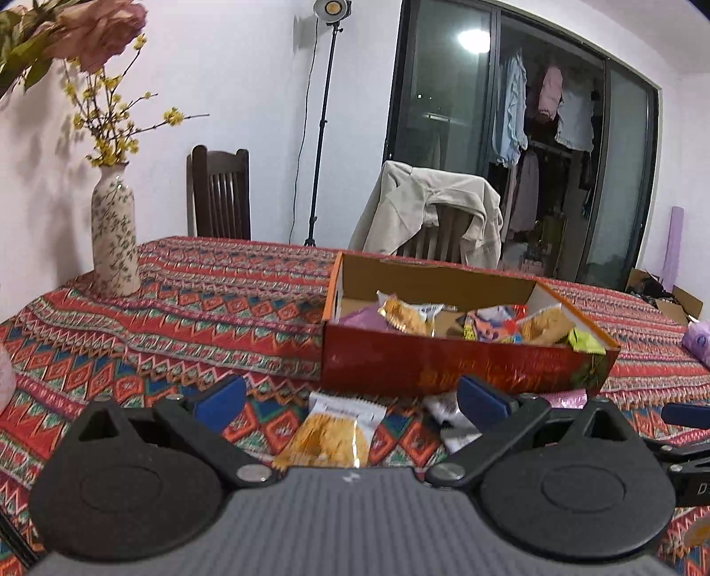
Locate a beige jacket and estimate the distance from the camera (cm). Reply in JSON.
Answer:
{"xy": [425, 212], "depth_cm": 125.0}

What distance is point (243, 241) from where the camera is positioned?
29.02 inches

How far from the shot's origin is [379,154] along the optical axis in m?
1.872

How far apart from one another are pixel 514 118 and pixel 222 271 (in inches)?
105.99

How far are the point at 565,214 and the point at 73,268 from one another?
14.637ft

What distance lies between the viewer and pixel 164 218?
2.331ft

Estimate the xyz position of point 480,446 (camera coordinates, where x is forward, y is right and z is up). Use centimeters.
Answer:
(6.8, 3.0, -3.5)

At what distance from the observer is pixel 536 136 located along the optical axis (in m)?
2.657

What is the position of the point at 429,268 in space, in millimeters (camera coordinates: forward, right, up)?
(483, 114, 40)

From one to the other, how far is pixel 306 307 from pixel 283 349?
0.375ft

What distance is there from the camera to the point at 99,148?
314mm

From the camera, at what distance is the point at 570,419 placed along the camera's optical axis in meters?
0.077

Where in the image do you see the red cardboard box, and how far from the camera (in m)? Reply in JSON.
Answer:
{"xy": [443, 367], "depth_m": 0.282}

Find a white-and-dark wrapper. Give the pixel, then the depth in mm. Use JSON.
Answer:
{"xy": [448, 419], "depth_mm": 242}

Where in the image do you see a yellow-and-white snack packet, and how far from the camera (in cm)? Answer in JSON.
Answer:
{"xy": [330, 434], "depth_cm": 22.2}

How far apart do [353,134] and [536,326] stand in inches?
69.59

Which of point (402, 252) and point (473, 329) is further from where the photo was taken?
point (402, 252)

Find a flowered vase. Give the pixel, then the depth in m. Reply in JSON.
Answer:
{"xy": [114, 236], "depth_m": 0.371}

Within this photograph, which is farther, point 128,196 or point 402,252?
point 402,252

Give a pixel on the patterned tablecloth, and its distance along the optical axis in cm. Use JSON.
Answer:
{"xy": [199, 305], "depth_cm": 42.2}

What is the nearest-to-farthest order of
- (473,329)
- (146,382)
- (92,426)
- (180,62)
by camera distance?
(92,426), (146,382), (473,329), (180,62)

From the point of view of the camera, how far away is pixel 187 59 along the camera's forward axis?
0.611 m

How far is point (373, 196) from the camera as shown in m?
1.272
